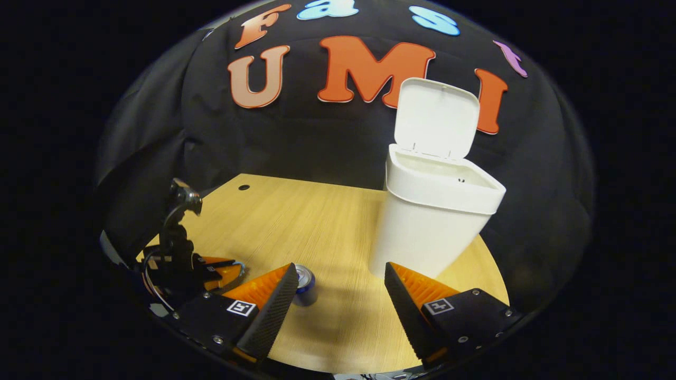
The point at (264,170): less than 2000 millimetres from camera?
Yes.
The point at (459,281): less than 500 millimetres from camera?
Yes.
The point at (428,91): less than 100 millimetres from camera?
No.
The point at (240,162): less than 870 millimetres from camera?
Yes.
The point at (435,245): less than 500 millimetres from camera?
Yes.
